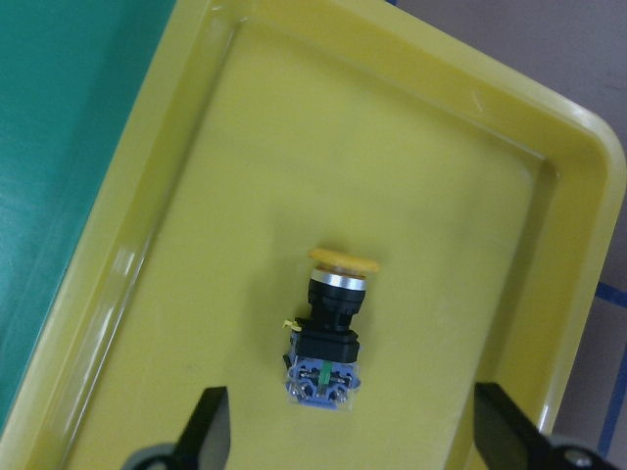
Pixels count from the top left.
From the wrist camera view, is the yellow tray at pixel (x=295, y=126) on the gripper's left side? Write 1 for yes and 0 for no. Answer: 1
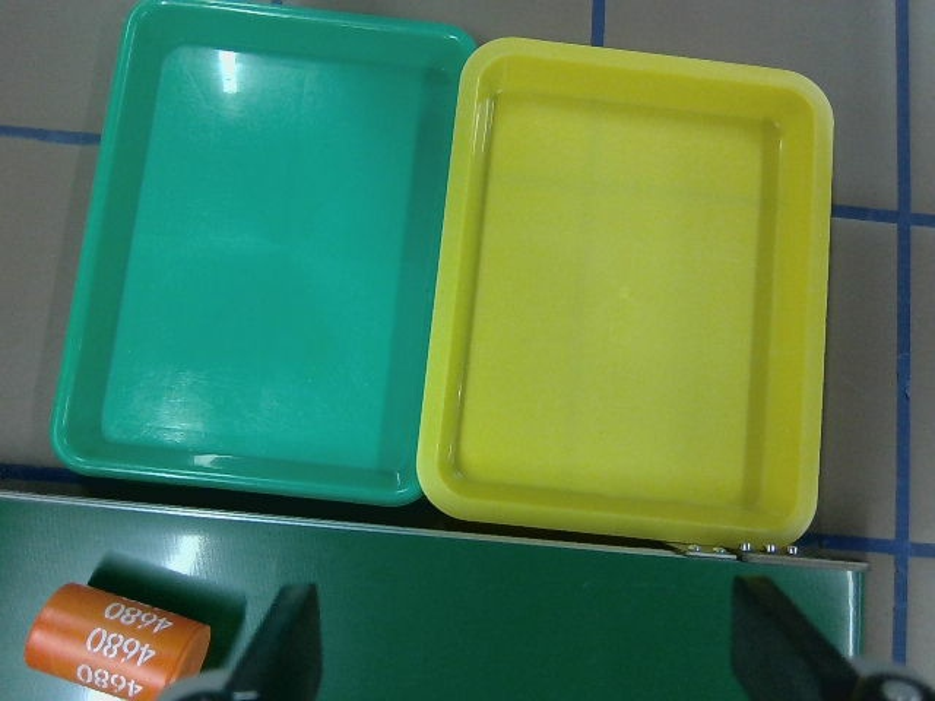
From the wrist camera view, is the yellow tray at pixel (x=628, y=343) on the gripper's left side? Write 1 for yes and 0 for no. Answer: 0
